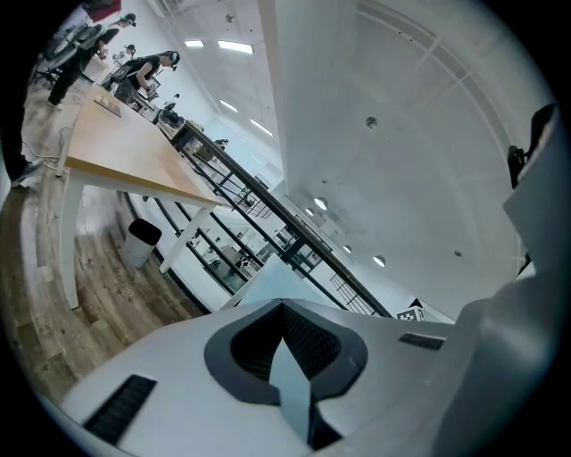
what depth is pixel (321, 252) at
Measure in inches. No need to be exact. 36 inches
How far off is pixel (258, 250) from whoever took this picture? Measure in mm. 7415 millimetres
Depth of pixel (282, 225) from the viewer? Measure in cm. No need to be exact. 776 centimetres
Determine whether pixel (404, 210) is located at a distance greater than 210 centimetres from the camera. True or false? True
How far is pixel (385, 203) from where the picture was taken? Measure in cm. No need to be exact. 316 centimetres
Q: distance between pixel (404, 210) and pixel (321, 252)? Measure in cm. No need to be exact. 340 centimetres
